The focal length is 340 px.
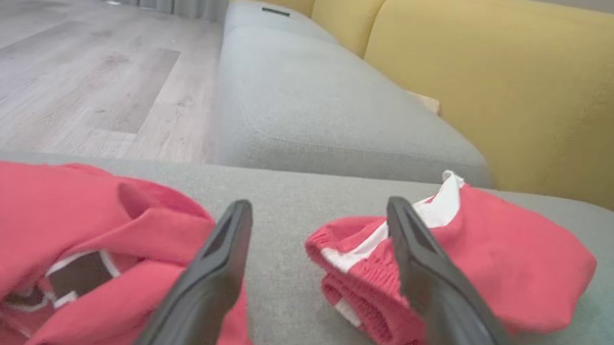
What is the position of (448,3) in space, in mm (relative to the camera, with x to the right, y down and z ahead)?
(447, -535, 1066)

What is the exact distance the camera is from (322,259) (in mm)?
207

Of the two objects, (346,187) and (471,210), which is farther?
(346,187)

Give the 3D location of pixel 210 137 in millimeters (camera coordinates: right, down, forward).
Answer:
(-343, -126, 1234)

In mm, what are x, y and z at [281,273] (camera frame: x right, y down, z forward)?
(-18, 73, 247)

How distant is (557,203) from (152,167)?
0.59 meters

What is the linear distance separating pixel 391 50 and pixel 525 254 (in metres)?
1.20

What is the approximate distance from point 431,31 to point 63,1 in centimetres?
295.8

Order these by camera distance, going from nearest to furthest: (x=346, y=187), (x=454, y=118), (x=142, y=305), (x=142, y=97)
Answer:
1. (x=142, y=305)
2. (x=346, y=187)
3. (x=454, y=118)
4. (x=142, y=97)

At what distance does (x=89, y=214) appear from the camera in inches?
5.84

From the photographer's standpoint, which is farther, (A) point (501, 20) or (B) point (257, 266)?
(A) point (501, 20)

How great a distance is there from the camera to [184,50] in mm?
2183

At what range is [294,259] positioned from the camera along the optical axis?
262mm

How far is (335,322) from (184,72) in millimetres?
1825

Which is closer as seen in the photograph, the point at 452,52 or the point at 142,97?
the point at 452,52

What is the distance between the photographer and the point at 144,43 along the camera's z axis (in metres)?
2.15

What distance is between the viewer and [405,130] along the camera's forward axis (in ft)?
2.27

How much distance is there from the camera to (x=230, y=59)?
3.377ft

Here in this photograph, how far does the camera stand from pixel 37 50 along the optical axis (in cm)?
161.5

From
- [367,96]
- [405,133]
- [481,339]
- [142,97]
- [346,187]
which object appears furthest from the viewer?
[142,97]

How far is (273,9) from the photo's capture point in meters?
1.95

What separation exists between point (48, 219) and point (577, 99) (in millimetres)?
795

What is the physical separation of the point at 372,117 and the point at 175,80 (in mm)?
1269
